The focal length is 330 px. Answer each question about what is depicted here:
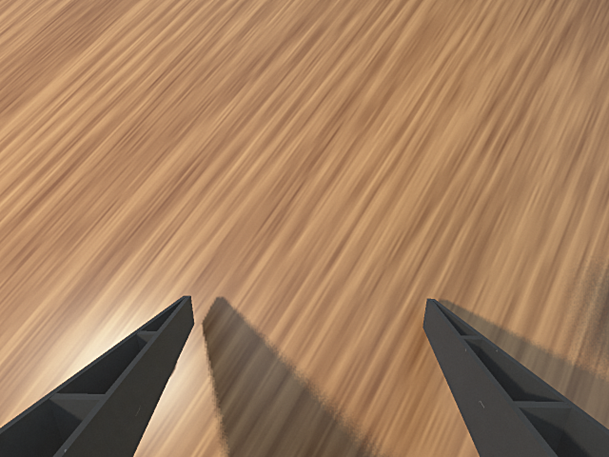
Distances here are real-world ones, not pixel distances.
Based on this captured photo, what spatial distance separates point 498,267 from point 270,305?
103 millimetres

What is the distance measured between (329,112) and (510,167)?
0.096 meters

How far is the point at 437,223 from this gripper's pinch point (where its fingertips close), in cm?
7.4

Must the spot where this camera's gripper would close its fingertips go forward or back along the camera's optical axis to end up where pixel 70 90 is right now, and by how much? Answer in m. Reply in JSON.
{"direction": "forward", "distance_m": 0.058}

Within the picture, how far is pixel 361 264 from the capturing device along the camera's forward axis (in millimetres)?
149

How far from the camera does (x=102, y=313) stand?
14.6cm

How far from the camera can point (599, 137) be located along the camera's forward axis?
0.167 metres

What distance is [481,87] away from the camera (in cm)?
18.1

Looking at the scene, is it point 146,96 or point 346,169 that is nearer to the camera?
point 346,169

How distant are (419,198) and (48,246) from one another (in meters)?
0.181

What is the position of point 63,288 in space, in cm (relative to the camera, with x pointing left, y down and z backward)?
(11.1, 2.8, -15.1)

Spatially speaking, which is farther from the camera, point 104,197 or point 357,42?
point 357,42

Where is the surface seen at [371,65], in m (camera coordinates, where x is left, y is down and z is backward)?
(-0.039, -0.094, -0.189)

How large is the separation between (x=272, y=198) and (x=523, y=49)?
0.169m

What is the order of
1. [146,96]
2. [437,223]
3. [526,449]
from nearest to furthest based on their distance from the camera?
[526,449]
[437,223]
[146,96]

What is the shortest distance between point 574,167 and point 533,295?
2.82 inches

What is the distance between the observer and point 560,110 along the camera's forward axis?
0.568ft

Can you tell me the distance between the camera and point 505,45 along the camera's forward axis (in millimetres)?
191

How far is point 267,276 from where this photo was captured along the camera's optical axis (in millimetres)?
149

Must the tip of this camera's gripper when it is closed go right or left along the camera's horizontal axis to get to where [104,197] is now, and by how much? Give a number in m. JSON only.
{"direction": "left", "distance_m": 0.103}

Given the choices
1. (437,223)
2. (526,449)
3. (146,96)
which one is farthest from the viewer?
(146,96)

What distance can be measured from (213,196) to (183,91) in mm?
71

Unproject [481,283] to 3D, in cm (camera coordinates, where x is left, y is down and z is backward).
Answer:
(-7.8, 2.4, -14.4)

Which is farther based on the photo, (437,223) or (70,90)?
(70,90)

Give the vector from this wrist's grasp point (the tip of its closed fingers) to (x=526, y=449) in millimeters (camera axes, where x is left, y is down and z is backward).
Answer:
(-46, 14, 63)

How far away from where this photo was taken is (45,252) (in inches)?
6.19

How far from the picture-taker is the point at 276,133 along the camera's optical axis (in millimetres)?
176
